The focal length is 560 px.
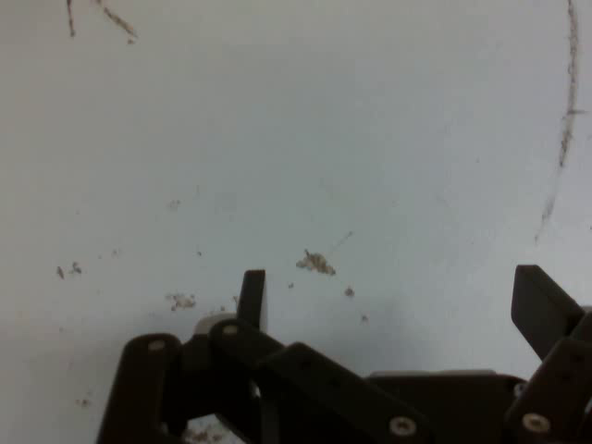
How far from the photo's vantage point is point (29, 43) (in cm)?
30.7

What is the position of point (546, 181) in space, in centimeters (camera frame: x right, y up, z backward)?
(12.5, 2.0, -28.3)

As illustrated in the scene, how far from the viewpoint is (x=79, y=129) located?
299mm

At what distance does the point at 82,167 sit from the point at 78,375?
0.348 feet

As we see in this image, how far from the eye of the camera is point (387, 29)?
29.9 centimetres

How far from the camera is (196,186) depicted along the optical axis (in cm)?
29.1

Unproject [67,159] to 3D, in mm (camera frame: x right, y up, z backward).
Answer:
(-120, 33, -297)

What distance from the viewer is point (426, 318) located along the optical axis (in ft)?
0.910

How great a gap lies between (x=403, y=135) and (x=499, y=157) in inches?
1.95

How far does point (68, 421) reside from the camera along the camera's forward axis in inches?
11.05

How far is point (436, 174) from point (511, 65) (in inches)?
2.75

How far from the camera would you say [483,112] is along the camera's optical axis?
0.290 meters

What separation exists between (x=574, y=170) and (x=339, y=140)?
11.9cm

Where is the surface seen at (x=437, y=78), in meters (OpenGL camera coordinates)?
(0.074, 0.075, -0.294)

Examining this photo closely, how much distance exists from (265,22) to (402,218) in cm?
12.8

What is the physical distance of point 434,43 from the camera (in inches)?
11.67

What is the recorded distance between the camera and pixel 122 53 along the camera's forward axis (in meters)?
0.304

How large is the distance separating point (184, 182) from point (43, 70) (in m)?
0.100
